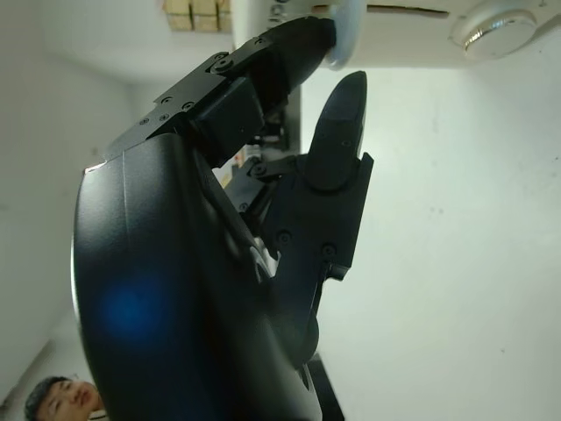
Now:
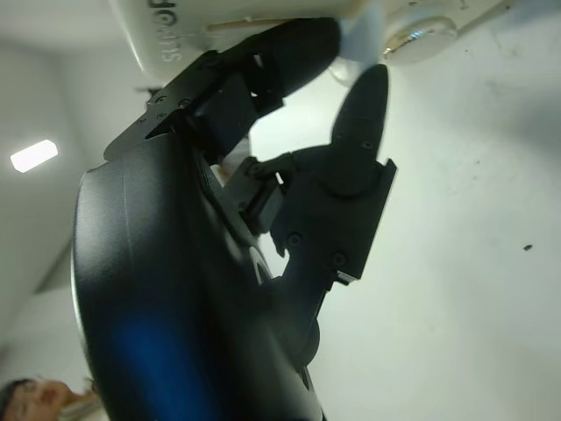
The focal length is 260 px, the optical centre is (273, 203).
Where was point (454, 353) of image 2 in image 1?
[552, 368]
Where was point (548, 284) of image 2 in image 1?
out of view
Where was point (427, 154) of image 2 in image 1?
[537, 144]
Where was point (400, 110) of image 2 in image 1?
[509, 104]
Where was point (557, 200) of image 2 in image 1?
out of view
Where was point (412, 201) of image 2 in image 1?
[517, 194]
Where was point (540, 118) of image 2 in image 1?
out of view
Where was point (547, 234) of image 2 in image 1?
out of view
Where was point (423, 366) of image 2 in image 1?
[512, 388]
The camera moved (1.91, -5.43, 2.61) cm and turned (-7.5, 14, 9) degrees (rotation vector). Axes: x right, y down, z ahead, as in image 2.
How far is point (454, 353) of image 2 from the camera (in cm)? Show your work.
Match in image 1: (552, 368)
Lens distortion: too large to triangulate
Depth by eye ≈ 19.7 cm
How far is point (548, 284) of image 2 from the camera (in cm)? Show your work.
Match in image 1: out of view, so can't triangulate
Depth by eye ≈ 13.4 cm
